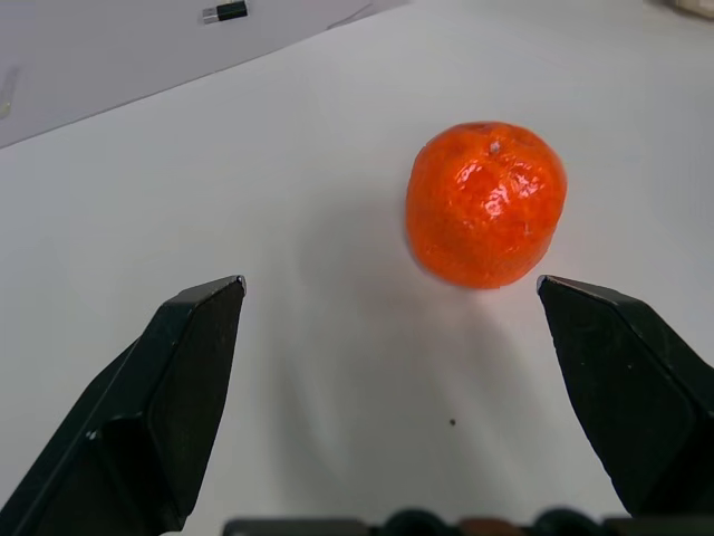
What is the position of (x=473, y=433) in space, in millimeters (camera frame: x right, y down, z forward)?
(46, 64, 172)

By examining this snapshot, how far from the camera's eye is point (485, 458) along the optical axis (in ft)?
0.543

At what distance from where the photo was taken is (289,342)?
204 mm

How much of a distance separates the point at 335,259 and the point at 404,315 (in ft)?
0.151

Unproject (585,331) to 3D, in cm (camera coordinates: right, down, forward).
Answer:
(4.4, 1.2, 8.5)

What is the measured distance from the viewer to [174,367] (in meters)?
0.066

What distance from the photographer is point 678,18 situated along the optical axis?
286mm

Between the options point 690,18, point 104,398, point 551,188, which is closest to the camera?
point 104,398

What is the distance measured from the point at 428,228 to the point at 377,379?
68 millimetres

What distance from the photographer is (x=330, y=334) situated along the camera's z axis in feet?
0.667

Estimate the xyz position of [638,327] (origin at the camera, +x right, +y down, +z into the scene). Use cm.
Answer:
(4.6, 1.0, 7.2)

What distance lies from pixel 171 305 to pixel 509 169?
132 mm

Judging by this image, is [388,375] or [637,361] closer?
[637,361]

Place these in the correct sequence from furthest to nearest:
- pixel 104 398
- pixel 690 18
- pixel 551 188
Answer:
1. pixel 690 18
2. pixel 551 188
3. pixel 104 398

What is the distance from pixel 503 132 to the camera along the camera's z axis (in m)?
0.169

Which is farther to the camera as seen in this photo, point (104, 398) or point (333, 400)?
point (333, 400)

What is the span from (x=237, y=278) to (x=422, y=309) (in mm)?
120

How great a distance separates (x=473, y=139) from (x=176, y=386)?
5.60 inches

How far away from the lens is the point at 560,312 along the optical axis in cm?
9.5

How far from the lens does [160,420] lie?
6.2 cm

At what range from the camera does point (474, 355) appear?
0.189 metres

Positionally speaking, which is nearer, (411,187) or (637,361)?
(637,361)

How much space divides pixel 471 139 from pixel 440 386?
0.332 feet
